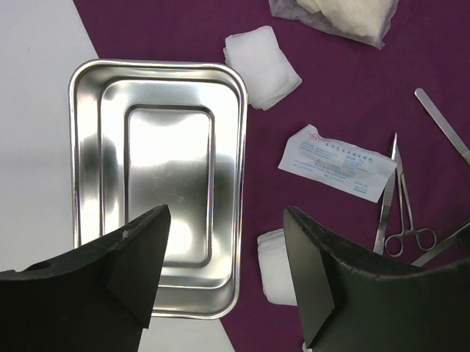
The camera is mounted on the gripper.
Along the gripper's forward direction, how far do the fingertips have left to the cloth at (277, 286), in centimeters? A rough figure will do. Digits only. 2
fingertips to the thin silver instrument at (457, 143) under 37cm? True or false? true
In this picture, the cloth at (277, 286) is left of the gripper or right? right
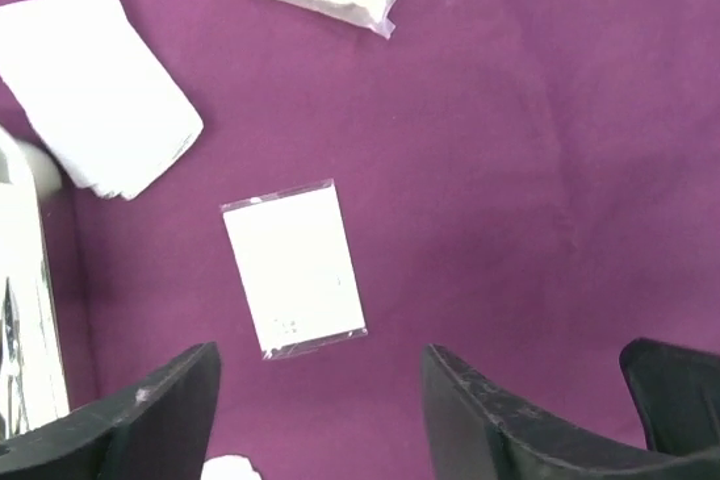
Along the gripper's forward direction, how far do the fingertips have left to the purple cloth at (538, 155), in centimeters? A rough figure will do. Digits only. 11
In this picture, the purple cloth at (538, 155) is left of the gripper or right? right
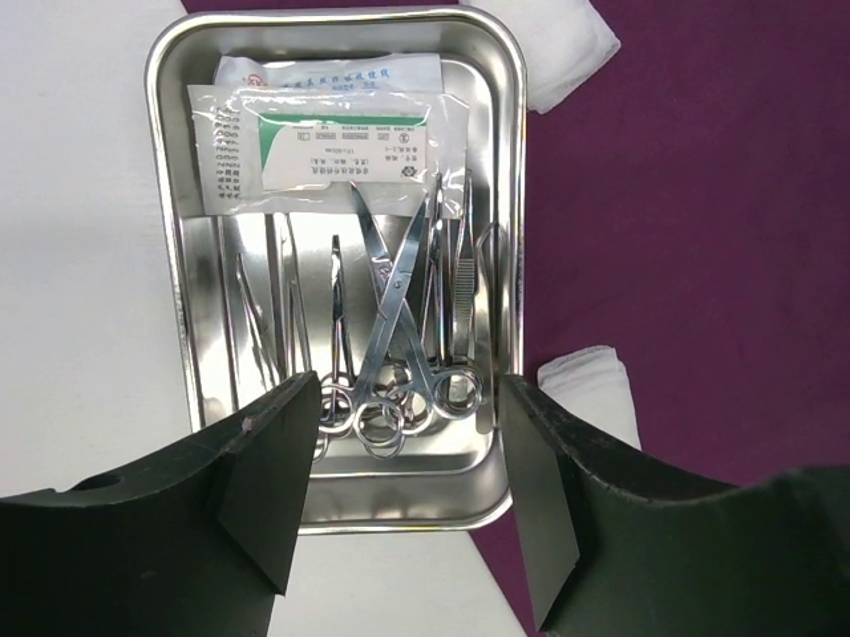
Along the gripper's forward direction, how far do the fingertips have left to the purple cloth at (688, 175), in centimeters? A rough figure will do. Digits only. 15
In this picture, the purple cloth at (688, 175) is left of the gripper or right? right
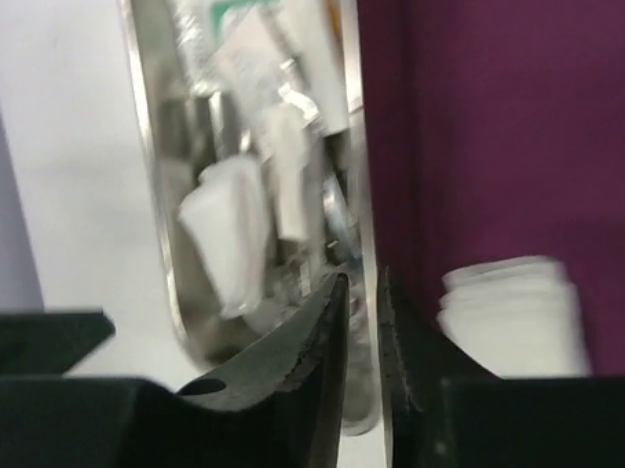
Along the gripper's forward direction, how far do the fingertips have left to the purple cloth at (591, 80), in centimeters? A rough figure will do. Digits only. 8
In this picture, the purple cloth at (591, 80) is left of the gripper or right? right
